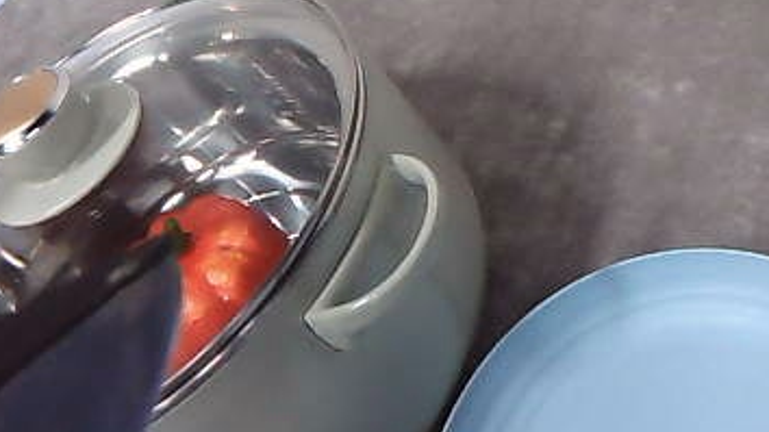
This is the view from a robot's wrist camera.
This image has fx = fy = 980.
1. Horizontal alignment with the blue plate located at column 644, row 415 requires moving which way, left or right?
right
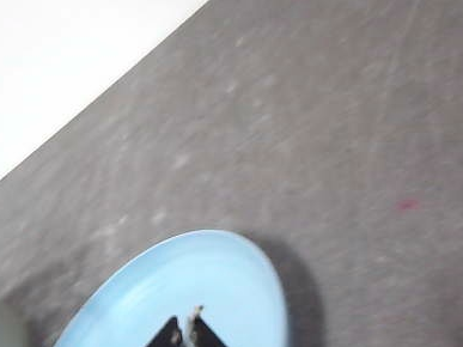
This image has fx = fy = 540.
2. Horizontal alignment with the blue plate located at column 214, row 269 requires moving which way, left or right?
right
